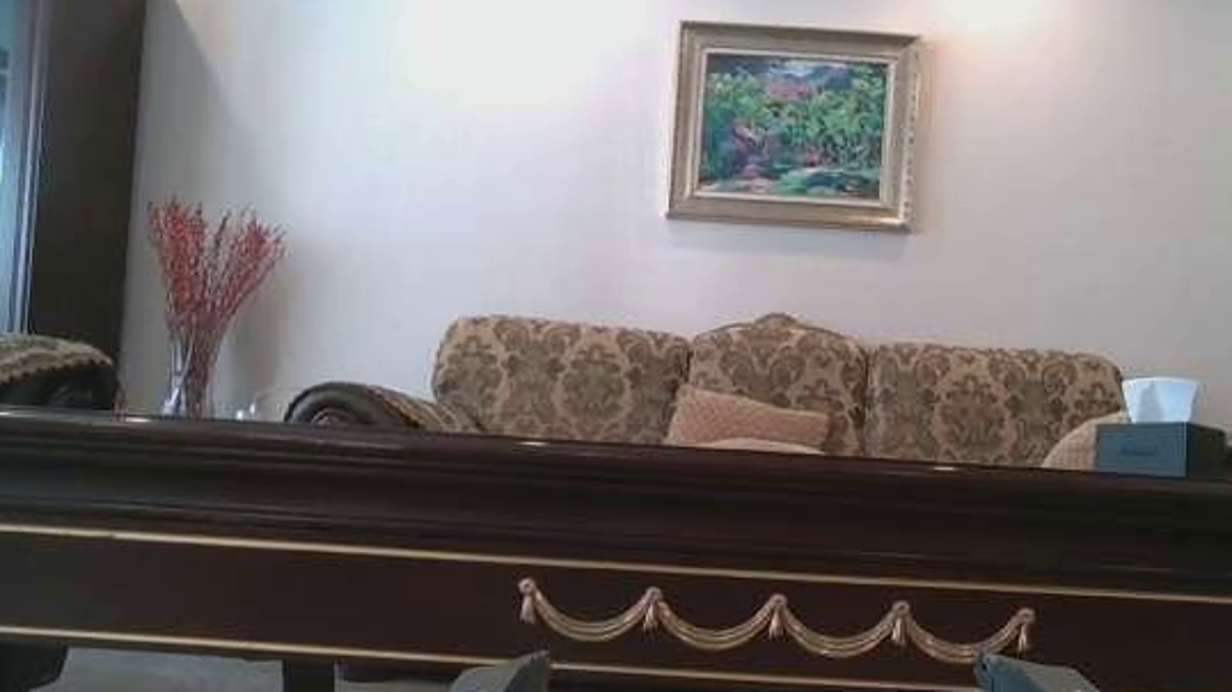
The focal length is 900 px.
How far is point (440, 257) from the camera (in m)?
3.000
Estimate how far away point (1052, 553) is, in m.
0.794
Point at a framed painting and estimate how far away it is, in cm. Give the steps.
Location: (795, 120)
Edge pixels: (677, 119), (915, 134)
Apparent size = √((915 − 677)² + (134 − 119)²) = 238 px
Actual size ≈ 79.4 cm
Depth = focal length × actual size / apparent size = 900 × 79.4 / 238 = 300.3 cm
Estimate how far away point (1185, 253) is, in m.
2.962
